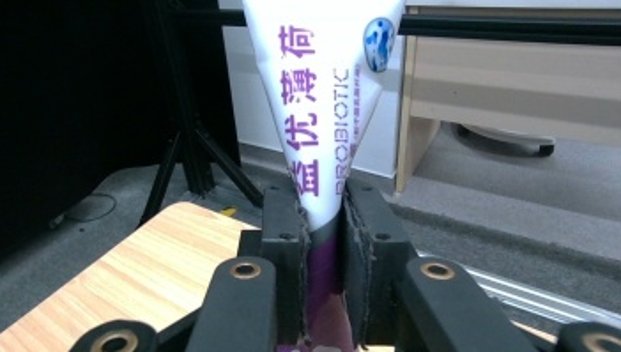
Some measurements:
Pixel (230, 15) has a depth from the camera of 1.10 m.
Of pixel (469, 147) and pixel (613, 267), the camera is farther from pixel (469, 147).
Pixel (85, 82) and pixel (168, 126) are 0.42 m apart.
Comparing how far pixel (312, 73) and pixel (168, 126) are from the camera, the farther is pixel (168, 126).
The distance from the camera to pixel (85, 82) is 1.30 m.
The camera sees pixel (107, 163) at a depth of 1.48 m.
